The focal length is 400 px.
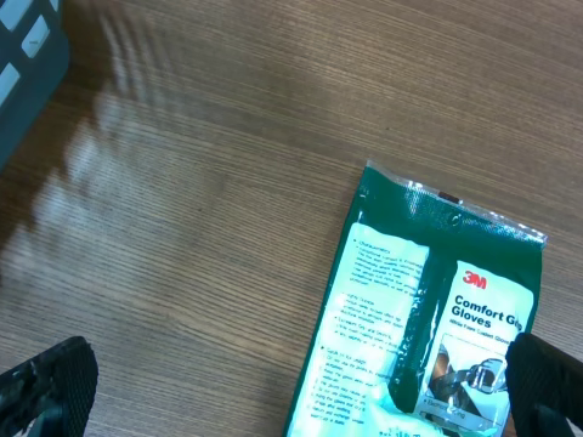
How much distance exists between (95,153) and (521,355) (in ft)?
0.83

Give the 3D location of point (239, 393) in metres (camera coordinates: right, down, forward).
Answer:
(-0.030, 0.103, 0.230)

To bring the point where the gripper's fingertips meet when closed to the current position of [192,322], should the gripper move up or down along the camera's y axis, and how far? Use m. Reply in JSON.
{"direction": "down", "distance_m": 0.028}

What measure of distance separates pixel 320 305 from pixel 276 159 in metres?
0.10

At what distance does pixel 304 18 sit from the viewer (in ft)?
0.96

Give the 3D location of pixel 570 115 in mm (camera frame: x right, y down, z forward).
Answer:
(217, -80, 298)

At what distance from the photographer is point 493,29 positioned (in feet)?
1.01

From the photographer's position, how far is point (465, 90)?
0.960ft

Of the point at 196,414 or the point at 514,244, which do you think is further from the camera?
the point at 514,244

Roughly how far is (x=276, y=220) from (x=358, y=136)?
0.275ft

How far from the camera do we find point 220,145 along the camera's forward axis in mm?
263

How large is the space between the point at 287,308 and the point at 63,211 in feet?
0.49

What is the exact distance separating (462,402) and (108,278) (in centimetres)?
22.1

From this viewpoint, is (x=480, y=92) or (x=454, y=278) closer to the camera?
(x=454, y=278)

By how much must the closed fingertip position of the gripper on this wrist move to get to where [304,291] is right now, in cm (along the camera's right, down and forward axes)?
(0.6, 1.2, 15.2)

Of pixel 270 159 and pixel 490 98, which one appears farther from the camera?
pixel 490 98

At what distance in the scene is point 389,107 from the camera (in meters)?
0.28

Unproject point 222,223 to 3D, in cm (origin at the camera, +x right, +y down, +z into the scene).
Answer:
(-4.3, 0.3, 25.2)

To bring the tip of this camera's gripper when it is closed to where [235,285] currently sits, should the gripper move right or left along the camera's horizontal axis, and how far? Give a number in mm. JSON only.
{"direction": "left", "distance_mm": 36}

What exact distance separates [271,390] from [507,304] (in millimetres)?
155

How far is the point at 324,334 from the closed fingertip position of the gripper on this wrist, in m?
0.14

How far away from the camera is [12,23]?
0.630 ft

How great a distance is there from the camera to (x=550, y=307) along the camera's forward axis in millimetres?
262

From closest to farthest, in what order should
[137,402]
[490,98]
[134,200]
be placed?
1. [137,402]
2. [134,200]
3. [490,98]

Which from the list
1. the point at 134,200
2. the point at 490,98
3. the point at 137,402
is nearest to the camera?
the point at 137,402

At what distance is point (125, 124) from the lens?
260 millimetres

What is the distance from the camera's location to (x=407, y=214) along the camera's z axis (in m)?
0.26
